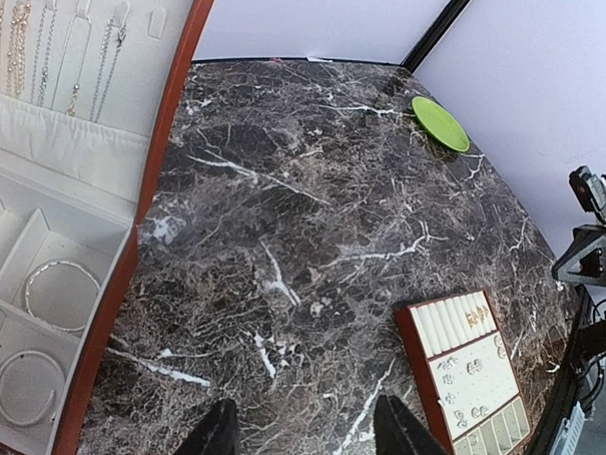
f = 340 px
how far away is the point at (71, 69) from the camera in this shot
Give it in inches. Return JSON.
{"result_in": 6.5}

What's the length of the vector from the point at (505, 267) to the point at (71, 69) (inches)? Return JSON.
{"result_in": 24.1}

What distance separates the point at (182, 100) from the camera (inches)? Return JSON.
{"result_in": 15.3}

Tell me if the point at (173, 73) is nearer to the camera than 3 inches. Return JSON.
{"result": false}

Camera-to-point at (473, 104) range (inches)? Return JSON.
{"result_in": 29.8}

